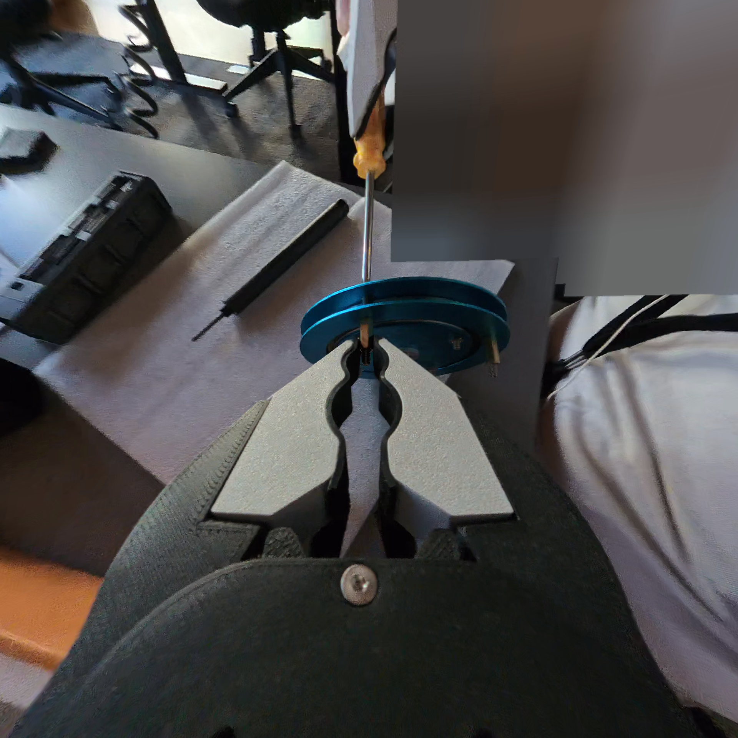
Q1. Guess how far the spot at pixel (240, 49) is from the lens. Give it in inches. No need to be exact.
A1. about 74 inches

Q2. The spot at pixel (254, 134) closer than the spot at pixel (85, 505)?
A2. no

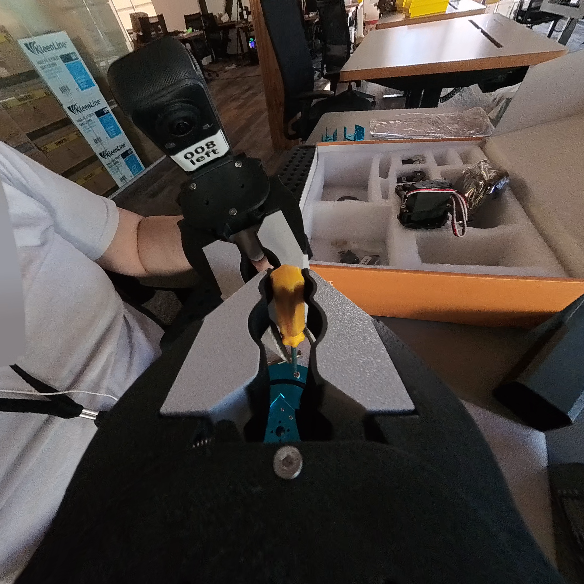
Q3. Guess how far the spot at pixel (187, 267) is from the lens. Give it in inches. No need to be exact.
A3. about 16 inches

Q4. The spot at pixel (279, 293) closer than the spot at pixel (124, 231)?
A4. yes

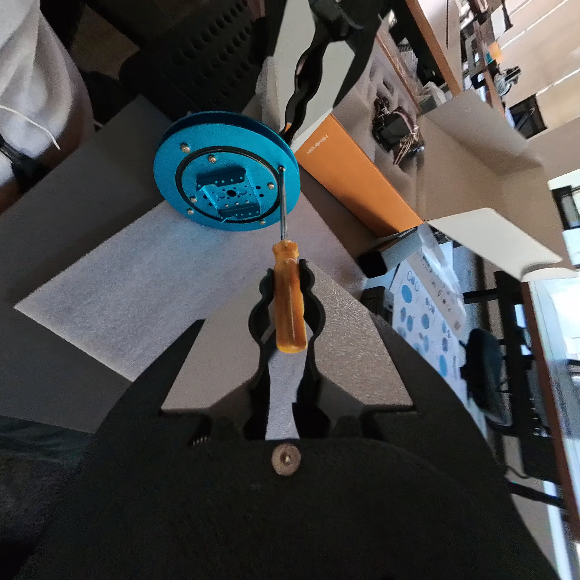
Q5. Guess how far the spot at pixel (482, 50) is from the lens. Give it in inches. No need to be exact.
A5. about 93 inches

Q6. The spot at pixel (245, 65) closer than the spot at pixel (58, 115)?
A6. no

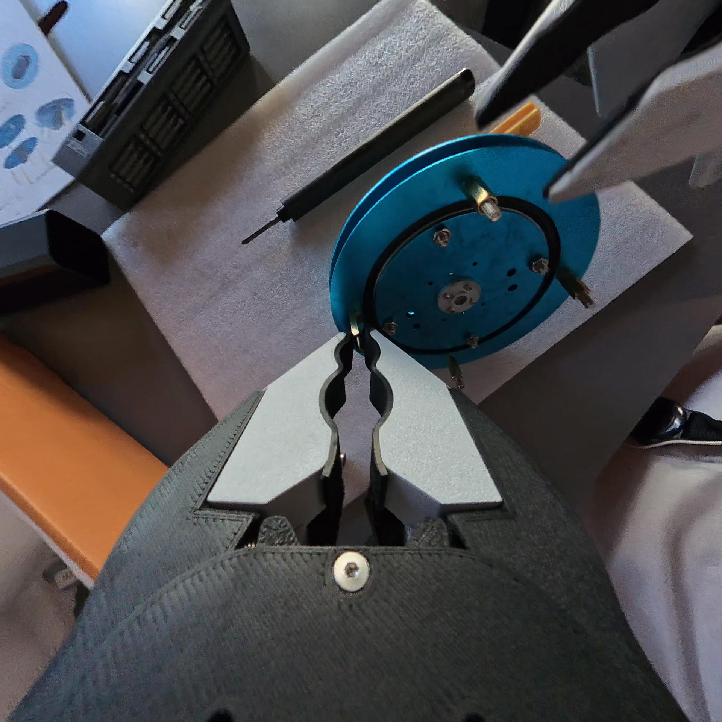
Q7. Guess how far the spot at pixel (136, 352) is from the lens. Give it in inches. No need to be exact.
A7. about 9 inches

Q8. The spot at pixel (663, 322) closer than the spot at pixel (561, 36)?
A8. no

